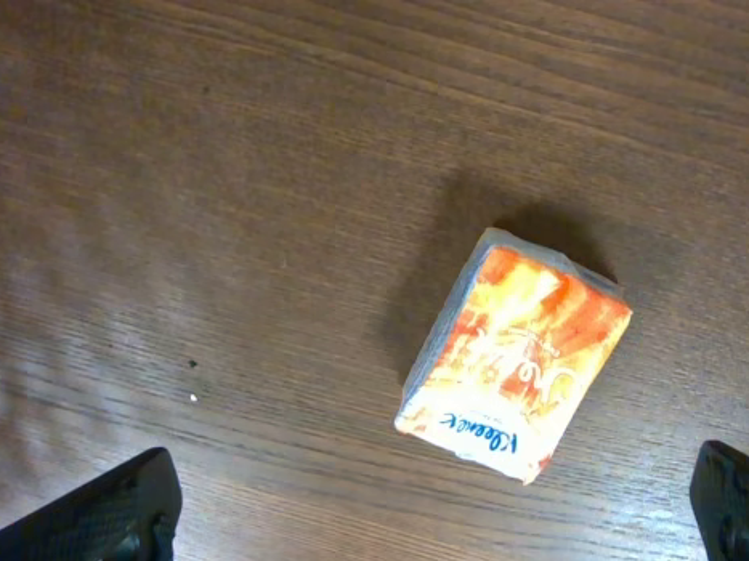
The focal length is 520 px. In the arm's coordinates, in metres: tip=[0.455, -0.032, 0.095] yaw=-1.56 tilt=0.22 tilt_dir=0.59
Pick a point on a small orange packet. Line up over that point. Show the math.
Small orange packet: pixel (528, 329)
Spot straight below the gripper: (464, 331)
Error right in the picture ~ 0.020 m
Error up in the picture ~ 0.001 m
Picture right, in the arm's axes = (cos(yaw), sin(yaw)) = (cos(-1.56), sin(-1.56)) = (0.011, -1.000)
Picture up, in the arm's axes = (-sin(yaw), cos(yaw)) = (1.000, 0.011)
Move = error right * picture right + error up * picture up = 0.020 * (0.011, -1.000) + 0.001 * (1.000, 0.011) = (0.001, -0.020) m
Goal = tip + move = (0.455, -0.032) + (0.001, -0.020) = (0.456, -0.052) m
Distance to move = sqrt(0.001**2 + (-0.020)**2) = 0.02002 m
Already lined up (within 0.02 m)? 0.02002 >= 0.02, so no
